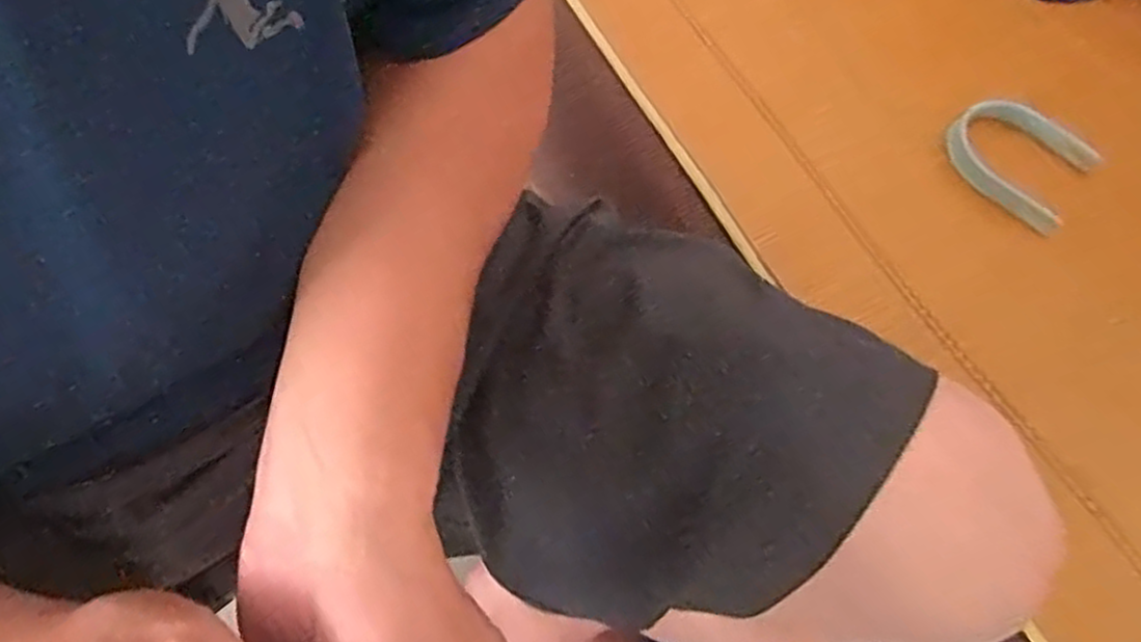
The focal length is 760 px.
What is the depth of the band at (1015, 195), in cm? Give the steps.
Edges: (943, 143), (1061, 222)
Actual size ≈ 10.5 cm
Size in the image = √((1061 − 943)² + (222 − 143)²) = 142 px
Distance from the camera = focal length × actual size ÷ size in the image = 760 × 10.5 ÷ 142 = 56.2 cm
